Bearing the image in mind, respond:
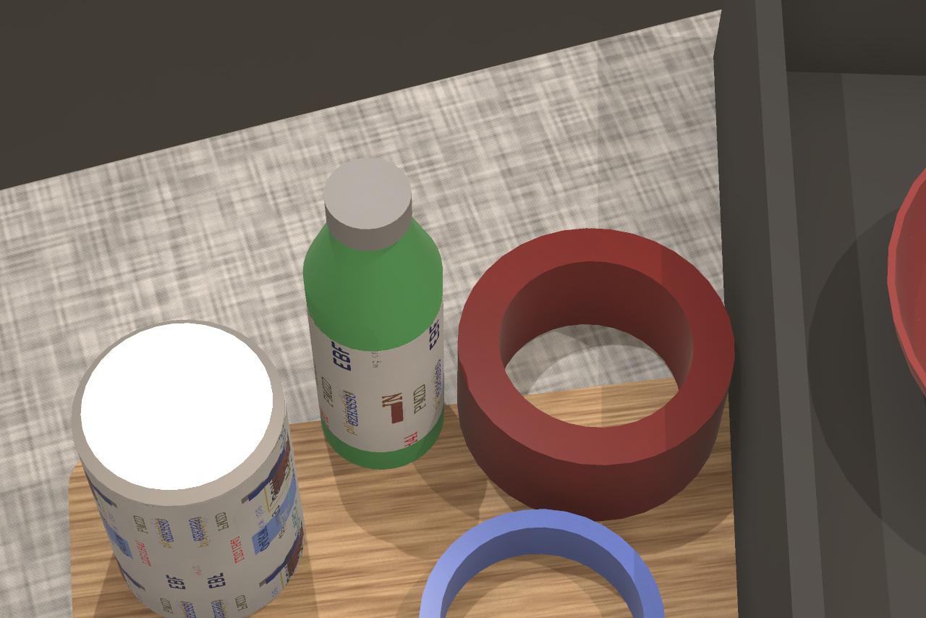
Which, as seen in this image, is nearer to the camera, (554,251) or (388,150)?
(554,251)

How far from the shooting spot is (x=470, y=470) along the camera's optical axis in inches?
30.01

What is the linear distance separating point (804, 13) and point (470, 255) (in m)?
0.183

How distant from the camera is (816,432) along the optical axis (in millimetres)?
769

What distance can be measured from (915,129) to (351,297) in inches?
12.47

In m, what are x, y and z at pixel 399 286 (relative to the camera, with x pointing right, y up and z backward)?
(-0.022, 0.008, -0.664)

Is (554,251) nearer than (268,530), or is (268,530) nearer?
(268,530)

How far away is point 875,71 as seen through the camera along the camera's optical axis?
2.845 ft

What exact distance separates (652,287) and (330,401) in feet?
0.453

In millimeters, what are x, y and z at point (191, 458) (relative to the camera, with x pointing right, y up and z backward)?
(-92, -51, -641)

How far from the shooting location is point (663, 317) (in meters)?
0.768

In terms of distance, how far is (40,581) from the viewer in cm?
73.8

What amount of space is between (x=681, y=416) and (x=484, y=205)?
0.161m

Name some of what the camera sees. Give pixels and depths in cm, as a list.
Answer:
- can [192,468]: 63.9 cm

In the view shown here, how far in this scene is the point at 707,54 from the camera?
2.893 feet

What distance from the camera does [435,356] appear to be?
714 mm

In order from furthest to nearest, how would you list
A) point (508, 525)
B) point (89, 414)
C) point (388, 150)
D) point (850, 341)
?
point (388, 150) > point (850, 341) > point (508, 525) > point (89, 414)

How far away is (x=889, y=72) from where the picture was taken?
2.845 ft
